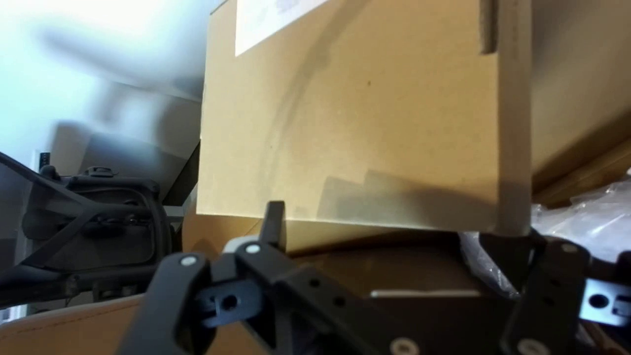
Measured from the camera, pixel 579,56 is 190 mm away.
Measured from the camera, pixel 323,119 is 177 mm away.
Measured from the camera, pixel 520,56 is 120 mm away.
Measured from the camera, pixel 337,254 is 303 mm away.
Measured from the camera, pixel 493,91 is 116 mm away.
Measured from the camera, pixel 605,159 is 333 mm away.
